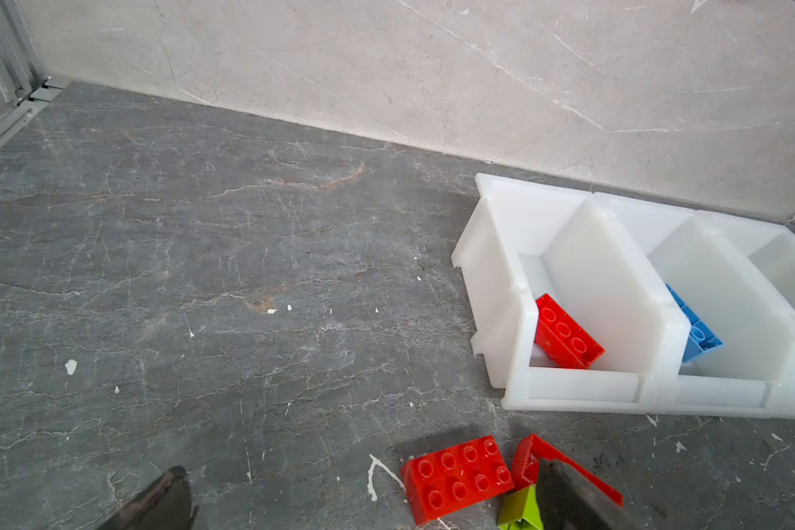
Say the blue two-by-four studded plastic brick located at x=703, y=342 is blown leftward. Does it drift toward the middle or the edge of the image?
the middle
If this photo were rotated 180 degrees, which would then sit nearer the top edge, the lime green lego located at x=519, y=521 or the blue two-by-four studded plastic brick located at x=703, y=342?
the lime green lego
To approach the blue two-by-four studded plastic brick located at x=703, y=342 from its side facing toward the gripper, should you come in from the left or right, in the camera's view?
left
